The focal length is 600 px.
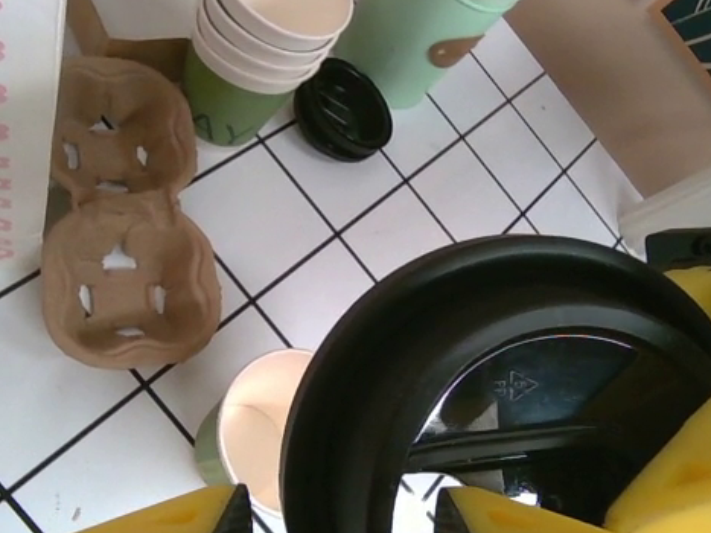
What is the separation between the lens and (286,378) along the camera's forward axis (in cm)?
34.2

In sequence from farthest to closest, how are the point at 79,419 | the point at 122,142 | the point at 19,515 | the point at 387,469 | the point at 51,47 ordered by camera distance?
the point at 122,142 → the point at 79,419 → the point at 19,515 → the point at 51,47 → the point at 387,469

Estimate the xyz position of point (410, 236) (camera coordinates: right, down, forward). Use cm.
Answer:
(4.9, -2.6, 54.3)

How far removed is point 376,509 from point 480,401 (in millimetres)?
27

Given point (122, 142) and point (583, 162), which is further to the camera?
point (583, 162)

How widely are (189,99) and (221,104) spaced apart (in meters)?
0.032

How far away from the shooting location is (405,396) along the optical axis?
0.297 feet

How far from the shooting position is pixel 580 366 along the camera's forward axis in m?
0.107

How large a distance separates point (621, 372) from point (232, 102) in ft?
1.167

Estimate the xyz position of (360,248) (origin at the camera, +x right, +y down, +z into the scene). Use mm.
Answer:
(4, -14, 512)

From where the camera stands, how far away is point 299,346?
0.451 meters

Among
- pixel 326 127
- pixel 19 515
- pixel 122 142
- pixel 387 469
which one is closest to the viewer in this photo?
pixel 387 469

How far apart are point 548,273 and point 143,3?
44.8 centimetres

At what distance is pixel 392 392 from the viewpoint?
93 millimetres

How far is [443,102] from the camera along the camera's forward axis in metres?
0.629

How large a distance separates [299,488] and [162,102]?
1.236ft

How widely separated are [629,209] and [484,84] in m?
0.222

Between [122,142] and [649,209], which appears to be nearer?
[122,142]

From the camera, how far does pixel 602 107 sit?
0.778 meters

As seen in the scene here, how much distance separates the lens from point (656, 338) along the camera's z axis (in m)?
0.103

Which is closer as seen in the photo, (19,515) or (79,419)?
(19,515)

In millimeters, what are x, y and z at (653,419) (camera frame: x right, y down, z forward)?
(54, 28, 109)

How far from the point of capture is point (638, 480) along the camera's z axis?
0.091 meters
